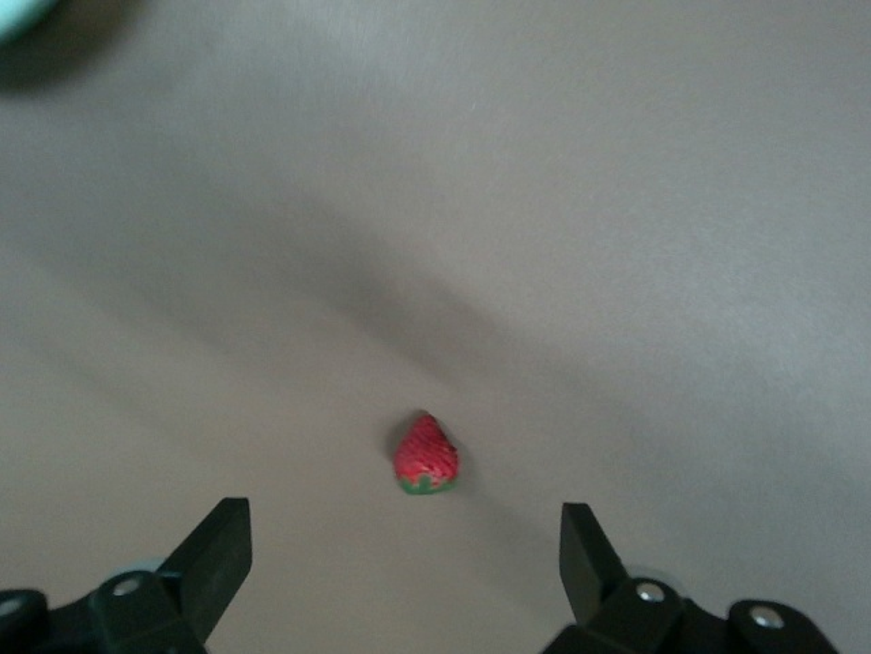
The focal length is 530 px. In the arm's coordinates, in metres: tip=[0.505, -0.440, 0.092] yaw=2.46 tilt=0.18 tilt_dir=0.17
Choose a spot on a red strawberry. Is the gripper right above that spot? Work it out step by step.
Red strawberry: at (425, 459)
Spot straight below the gripper: (442, 416)
Error right in the picture ≈ -0.006 m
Error up in the picture ≈ -0.014 m
Picture right, in the arm's axes = (cos(yaw), sin(yaw)) = (cos(2.46), sin(2.46)) = (-0.777, 0.630)
Picture up, in the arm's axes = (-sin(yaw), cos(yaw)) = (-0.630, -0.777)
Move = error right × picture right + error up × picture up = -0.006 × (-0.777, 0.630) + (-0.014) × (-0.630, -0.777) = (0.013, 0.007) m
Target = tip + move = (0.505, -0.440) + (0.013, 0.007) = (0.518, -0.433) m
Length of the move = √(0.013² + 0.007²) = 0.015 m
Lined up (within 0.02 m)? 0.015 < 0.02, so yes
